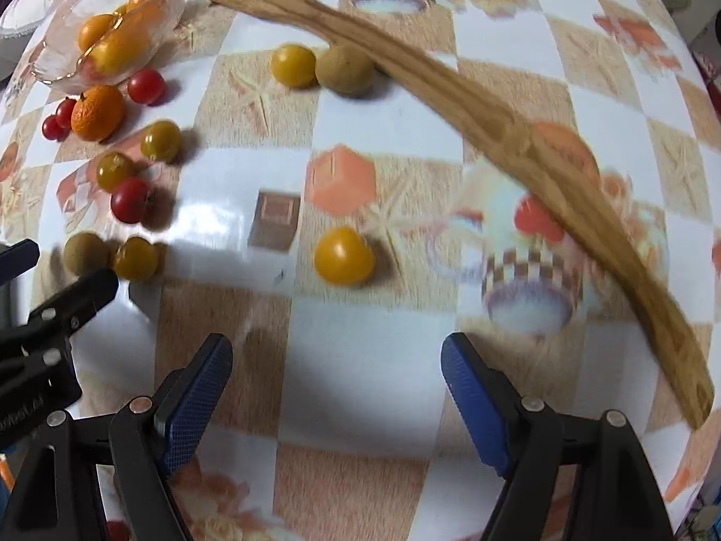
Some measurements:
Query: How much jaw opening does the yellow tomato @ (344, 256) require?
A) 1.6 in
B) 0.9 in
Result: B
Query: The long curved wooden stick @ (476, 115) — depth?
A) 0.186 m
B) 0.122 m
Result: B
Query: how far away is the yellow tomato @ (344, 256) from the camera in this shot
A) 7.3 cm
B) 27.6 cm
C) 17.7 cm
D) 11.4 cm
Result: D
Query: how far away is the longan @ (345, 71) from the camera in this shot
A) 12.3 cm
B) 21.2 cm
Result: A
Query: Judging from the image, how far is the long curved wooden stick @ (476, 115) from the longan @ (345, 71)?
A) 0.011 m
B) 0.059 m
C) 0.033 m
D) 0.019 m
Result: B
